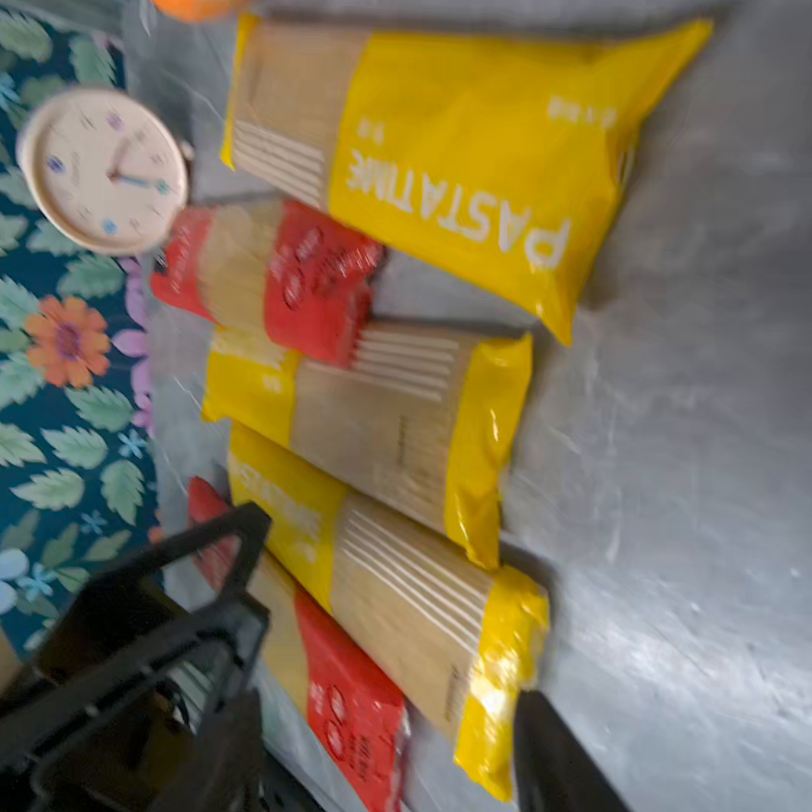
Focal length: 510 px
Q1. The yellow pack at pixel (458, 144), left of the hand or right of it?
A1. right

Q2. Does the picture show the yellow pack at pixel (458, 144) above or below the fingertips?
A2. above

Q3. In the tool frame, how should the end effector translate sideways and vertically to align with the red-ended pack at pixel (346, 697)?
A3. 0.7 in left, 6.7 in down

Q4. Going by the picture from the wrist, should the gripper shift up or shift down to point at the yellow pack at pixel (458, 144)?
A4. up

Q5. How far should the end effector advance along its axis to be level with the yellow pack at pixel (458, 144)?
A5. 6.3 in

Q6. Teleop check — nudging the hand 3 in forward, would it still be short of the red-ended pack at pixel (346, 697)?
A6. yes

